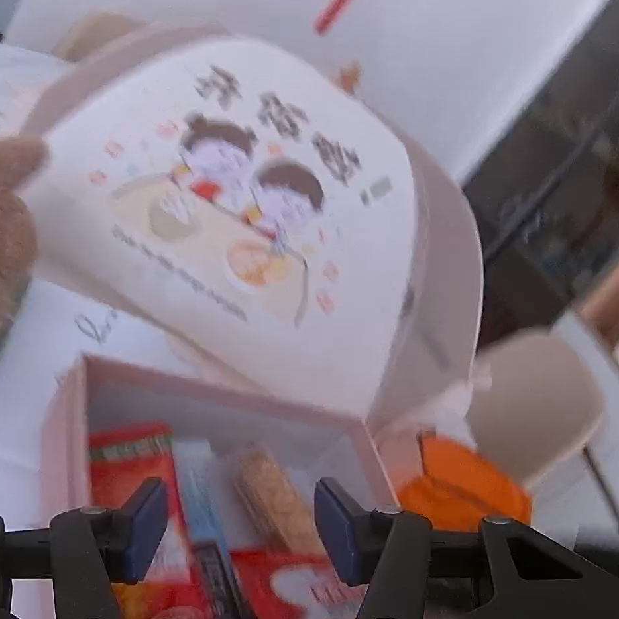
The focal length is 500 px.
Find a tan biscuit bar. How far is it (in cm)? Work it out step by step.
Position in the image: (278, 502)
Endpoints: (256, 521), (299, 494)
Span in the image = √((299 - 256)² + (521 - 494)²) = 51 px
Physical span ≈ 2.9 cm
Distance = focal length × physical span / span in the image = 500 × 2.9 / 51 = 28.4 cm
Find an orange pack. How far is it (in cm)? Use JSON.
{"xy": [463, 488], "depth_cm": 33.7}
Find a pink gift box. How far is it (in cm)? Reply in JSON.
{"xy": [65, 435], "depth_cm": 21.1}
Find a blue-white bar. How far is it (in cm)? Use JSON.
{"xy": [201, 495], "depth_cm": 25.5}
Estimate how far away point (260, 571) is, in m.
0.222
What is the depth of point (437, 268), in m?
0.561
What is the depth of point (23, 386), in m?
0.277
